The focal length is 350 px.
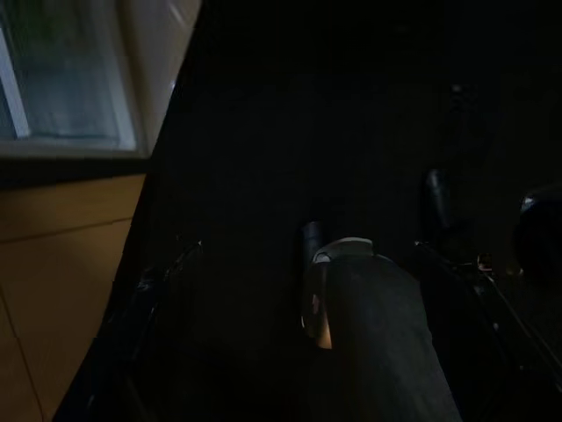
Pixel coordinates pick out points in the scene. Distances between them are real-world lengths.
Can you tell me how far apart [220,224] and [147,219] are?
0.438ft

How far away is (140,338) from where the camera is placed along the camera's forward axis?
6.7 cm

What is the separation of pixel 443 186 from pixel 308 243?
10.92 inches

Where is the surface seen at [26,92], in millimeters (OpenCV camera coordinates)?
(-285, -134, 385)

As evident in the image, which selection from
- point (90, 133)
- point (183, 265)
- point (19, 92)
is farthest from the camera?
point (90, 133)

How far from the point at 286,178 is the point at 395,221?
22.4 cm

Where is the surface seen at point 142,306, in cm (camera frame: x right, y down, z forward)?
(-2.9, 1.9, 7.2)

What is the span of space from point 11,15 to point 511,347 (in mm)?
508

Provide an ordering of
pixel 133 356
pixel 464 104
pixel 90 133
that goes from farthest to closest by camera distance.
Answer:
pixel 464 104
pixel 90 133
pixel 133 356

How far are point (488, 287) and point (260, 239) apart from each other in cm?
59.2

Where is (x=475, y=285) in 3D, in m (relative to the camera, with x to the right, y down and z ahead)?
(0.043, 0.016, 0.078)

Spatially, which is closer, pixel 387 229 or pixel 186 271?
pixel 186 271

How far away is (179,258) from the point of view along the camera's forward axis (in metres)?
0.101

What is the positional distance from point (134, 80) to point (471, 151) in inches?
24.38

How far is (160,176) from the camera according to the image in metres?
0.615

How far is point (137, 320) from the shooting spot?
2.74 inches

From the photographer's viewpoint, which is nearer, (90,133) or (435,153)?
(90,133)

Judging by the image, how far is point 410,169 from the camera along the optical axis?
2.156 ft

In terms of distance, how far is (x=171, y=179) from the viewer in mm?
620

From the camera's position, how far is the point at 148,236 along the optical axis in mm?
644

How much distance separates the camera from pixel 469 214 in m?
0.674

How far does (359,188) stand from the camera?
66.0 centimetres
